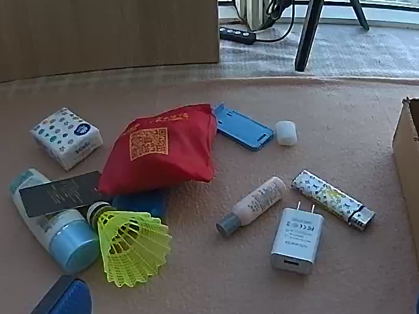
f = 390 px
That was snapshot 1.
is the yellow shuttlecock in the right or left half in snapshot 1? Left
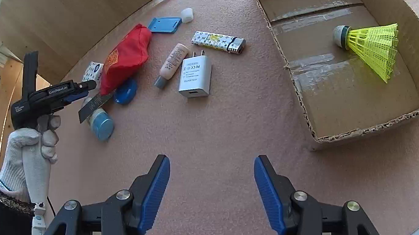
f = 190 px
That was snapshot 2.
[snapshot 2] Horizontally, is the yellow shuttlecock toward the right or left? Right
